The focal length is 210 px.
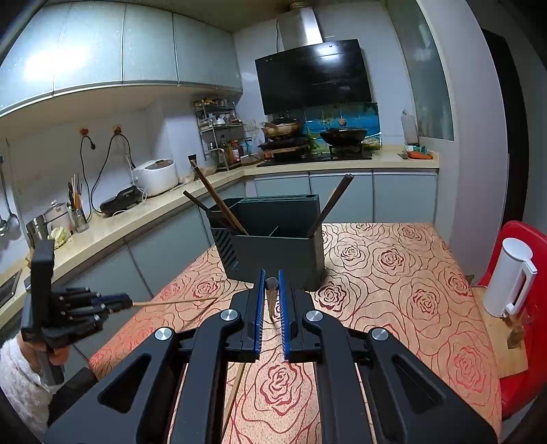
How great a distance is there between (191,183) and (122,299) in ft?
3.75

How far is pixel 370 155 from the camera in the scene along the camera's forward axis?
3.797 feet

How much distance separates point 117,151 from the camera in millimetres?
1105

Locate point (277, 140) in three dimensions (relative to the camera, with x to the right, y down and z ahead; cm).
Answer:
(3.7, -57.6, 137.2)

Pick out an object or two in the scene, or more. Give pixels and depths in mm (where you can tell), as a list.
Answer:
- white jug (511, 277)
- red chair (519, 235)
- kitchen counter (113, 235): 605 mm
- pale chopstick (165, 303): 396 mm
- dark chopstick (272, 285)
- dark utensil holder (273, 246): 360 mm

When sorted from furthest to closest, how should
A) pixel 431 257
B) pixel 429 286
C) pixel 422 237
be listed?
pixel 422 237
pixel 431 257
pixel 429 286

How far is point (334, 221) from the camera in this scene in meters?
1.23

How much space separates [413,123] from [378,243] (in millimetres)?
1242

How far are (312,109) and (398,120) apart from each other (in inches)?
26.86

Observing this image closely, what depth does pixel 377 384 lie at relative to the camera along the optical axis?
44mm

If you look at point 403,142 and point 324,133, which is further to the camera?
point 403,142

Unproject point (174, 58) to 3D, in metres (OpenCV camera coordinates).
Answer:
(-0.628, -1.066, 0.931)

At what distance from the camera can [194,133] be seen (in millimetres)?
1417

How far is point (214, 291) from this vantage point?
41.9cm

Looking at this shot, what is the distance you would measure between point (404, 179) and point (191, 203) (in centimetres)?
111.1

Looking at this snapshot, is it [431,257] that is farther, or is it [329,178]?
[329,178]

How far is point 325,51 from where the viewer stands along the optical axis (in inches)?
44.00

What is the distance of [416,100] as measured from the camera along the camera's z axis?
1031 mm
